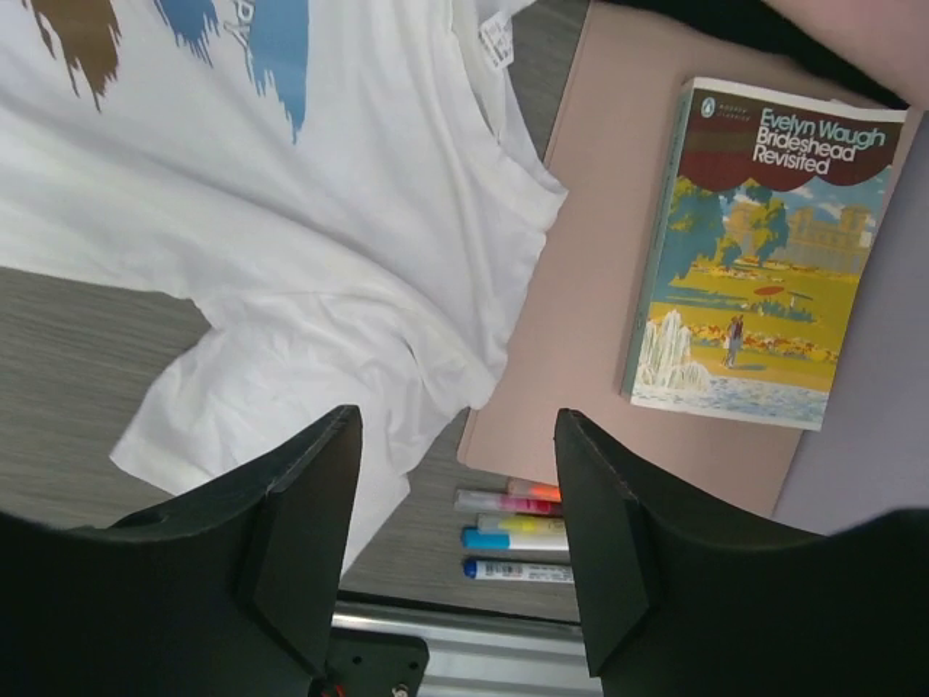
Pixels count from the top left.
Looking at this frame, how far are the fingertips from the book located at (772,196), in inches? 11.2 inches
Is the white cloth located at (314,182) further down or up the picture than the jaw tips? Up
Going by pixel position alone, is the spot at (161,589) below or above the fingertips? Below
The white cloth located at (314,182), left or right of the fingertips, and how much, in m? 0.081 meters left
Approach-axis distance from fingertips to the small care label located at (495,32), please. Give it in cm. 24.4 centimeters
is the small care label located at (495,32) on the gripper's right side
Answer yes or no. Yes
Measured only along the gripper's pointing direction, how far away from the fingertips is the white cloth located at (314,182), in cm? 18.5 centimeters
